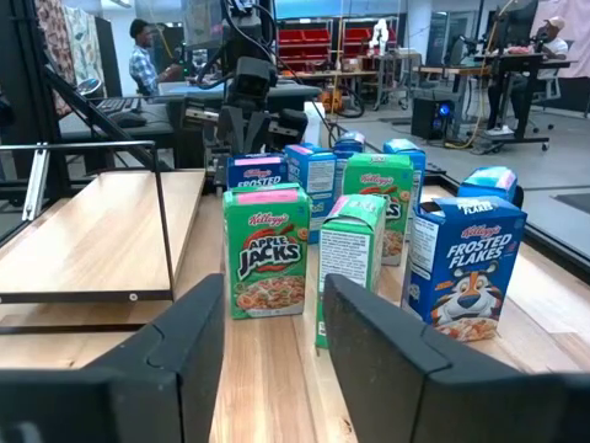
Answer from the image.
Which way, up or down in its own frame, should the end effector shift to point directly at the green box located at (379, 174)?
down
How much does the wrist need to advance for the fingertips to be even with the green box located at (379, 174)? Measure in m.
around 0.343 m
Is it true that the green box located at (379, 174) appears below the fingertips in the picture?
no
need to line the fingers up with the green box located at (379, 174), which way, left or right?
right
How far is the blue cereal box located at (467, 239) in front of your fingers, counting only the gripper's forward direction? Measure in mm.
around 189 mm
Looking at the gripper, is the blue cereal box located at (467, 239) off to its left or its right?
right
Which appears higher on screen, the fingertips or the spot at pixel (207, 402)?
the fingertips
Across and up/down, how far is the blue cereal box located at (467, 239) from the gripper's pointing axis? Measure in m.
right: 0.169 m, down: 0.064 m
